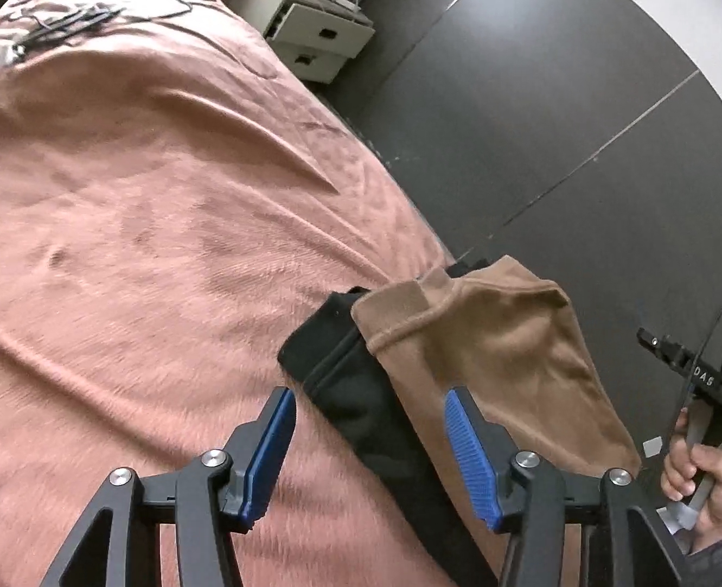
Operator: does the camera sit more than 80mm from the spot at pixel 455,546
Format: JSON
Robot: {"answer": true}
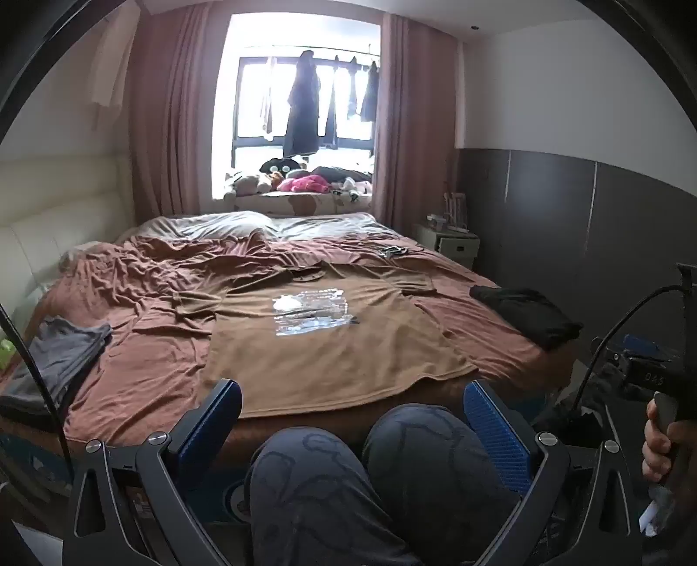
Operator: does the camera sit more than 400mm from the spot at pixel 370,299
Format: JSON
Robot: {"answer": true}
